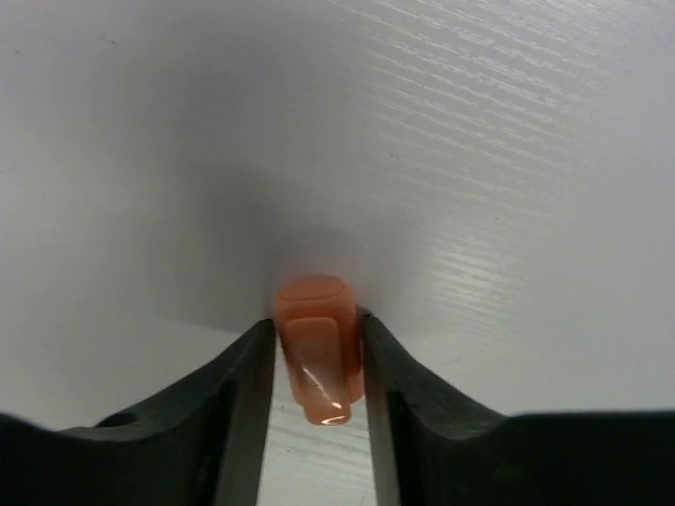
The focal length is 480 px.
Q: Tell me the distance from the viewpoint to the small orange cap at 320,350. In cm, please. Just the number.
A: 13.6
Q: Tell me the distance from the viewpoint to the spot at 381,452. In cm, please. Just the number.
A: 8.3
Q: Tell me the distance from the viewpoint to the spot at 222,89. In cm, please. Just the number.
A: 11.8
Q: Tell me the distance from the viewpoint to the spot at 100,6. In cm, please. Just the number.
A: 11.0
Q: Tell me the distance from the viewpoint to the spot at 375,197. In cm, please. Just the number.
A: 13.1
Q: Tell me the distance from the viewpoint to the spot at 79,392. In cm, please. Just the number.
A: 16.4
